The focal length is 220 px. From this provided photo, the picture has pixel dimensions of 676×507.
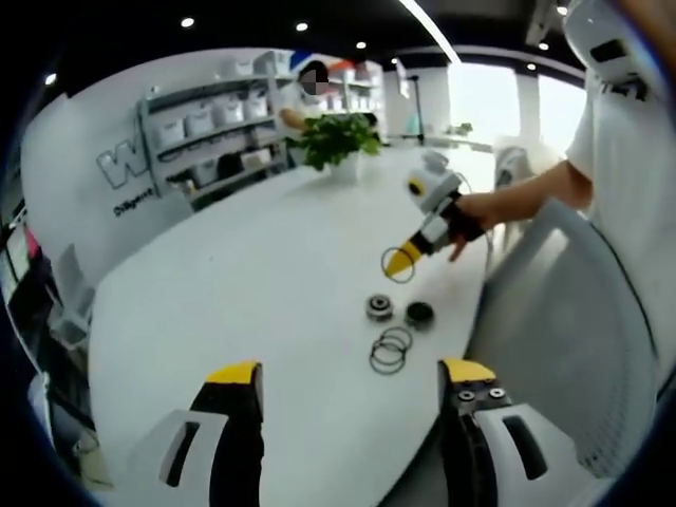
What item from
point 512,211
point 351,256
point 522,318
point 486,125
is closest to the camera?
point 522,318

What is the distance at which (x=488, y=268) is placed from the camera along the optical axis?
382 millimetres

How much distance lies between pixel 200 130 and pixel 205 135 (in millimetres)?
85

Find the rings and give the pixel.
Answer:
(389, 352)

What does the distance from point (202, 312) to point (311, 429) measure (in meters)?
0.30

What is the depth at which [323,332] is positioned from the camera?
0.30 metres

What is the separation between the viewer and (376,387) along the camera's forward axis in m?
0.23

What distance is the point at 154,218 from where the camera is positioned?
2.878 feet

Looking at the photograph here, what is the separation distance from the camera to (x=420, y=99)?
3.90 meters

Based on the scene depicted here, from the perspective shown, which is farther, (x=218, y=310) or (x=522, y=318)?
(x=218, y=310)

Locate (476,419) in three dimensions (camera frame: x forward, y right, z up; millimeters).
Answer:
(52, 45, -55)

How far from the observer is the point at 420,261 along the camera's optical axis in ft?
1.34

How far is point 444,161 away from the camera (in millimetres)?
270

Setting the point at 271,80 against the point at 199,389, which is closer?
the point at 199,389

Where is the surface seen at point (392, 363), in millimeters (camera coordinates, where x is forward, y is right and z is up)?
(249, 58, -127)

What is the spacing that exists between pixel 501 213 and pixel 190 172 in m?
2.55

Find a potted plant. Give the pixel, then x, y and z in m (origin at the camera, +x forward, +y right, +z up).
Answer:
[336, 137], at (0.776, -0.033, 0.470)

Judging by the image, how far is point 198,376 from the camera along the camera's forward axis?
0.803ft

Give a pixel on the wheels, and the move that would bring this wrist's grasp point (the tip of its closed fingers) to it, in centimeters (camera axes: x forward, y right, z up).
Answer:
[380,308], offset (18.9, 4.6, -1.0)

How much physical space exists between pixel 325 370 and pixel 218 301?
0.26 meters
